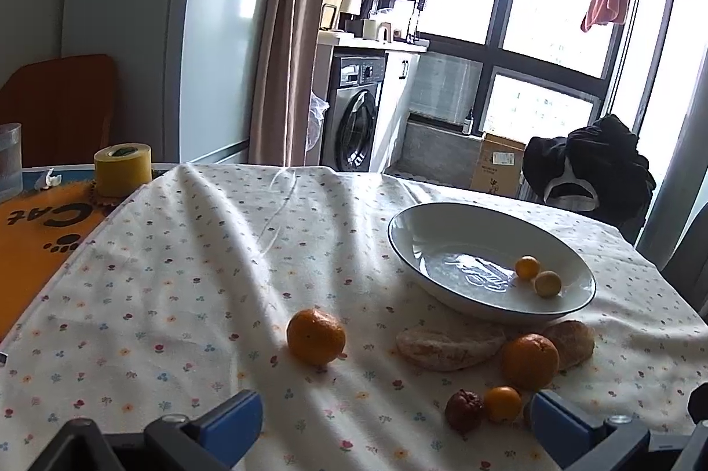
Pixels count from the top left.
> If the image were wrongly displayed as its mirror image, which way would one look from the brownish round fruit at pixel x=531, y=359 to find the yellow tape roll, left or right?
right
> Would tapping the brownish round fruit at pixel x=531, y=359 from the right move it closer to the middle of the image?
yes
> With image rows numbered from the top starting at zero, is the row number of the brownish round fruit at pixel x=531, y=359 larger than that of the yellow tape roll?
yes
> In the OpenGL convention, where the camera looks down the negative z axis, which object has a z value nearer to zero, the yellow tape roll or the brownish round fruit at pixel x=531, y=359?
the brownish round fruit
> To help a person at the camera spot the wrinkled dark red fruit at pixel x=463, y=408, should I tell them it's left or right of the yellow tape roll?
right
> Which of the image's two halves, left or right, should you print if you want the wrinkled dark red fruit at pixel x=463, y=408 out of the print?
left
